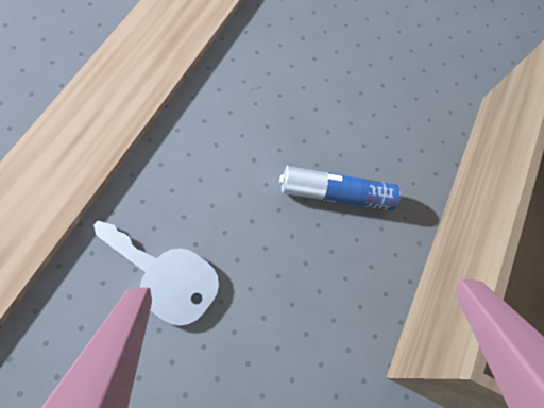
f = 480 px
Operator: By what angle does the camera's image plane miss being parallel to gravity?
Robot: 68 deg.
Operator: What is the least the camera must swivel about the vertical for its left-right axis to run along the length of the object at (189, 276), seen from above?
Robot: 35 deg.
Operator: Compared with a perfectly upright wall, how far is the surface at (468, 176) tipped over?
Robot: 0 deg.
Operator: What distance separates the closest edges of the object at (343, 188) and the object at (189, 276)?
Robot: 38 millimeters.
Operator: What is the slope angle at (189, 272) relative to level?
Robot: 0 deg.
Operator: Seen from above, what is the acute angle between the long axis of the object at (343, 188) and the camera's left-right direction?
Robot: 6 deg.
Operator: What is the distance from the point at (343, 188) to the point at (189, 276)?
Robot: 64 millimeters.
